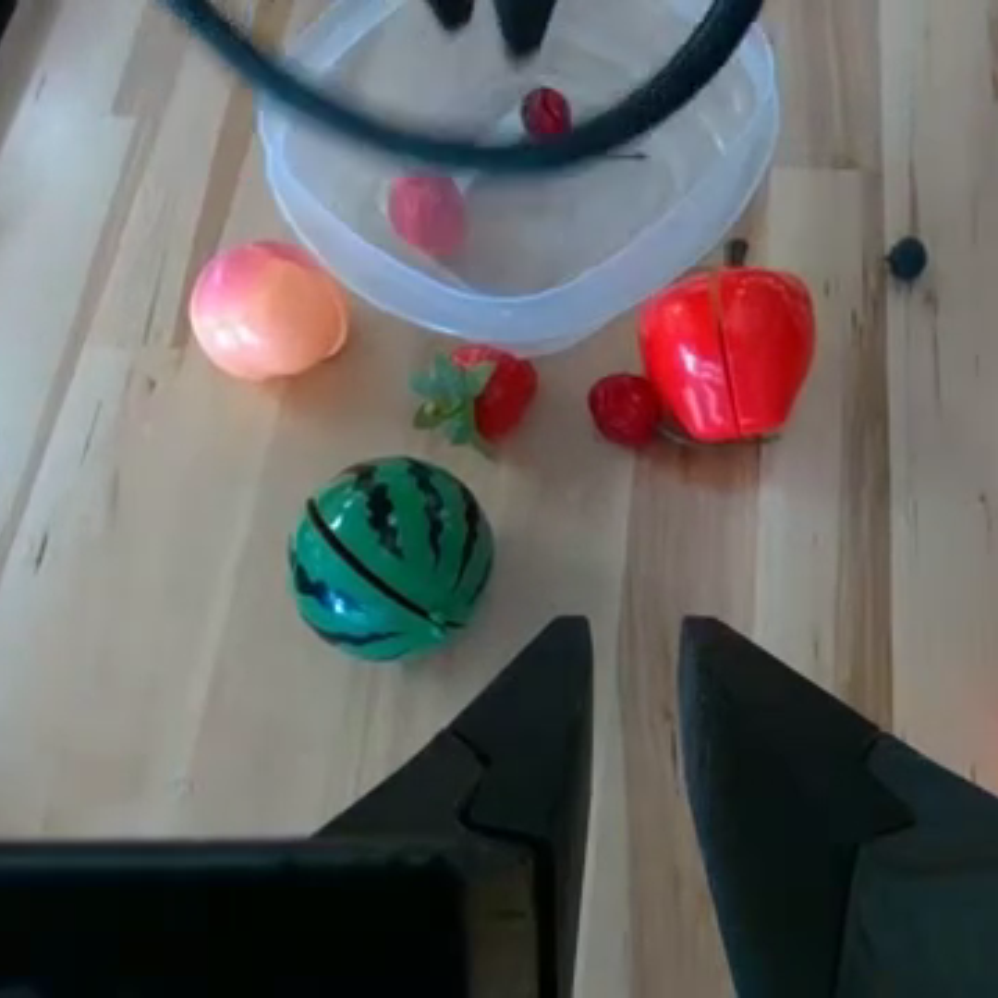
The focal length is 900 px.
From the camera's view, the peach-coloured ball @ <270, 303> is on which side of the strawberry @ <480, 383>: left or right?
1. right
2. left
2
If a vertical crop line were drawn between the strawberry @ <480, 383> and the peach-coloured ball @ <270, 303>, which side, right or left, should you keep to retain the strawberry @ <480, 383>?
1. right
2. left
1
